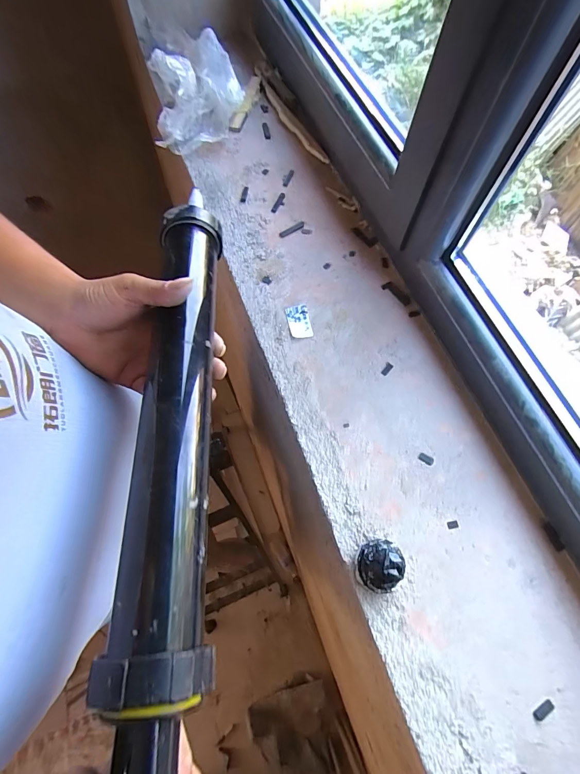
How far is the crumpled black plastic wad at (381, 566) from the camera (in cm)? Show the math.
Edges: (381, 539), (381, 593)
Real span ≈ 5.6 cm
Apparent span = 593 - 539 = 54 px
Focal length ≈ 370 px
Depth = focal length × real span / apparent span = 370 × 5.6 / 54 = 38.4 cm
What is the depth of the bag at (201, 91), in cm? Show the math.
Edges: (180, 30), (181, 155)
Real span ≈ 22.0 cm
Apparent span = √((181 - 180)² + (155 - 30)²) = 125 px
Depth = focal length × real span / apparent span = 370 × 22.0 / 125 = 65.1 cm
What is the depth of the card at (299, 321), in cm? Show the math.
Edges: (295, 305), (303, 339)
Real span ≈ 4.9 cm
Apparent span = √((303 - 295)² + (339 - 305)²) = 35 px
Depth = focal length × real span / apparent span = 370 × 4.9 / 35 = 51.8 cm
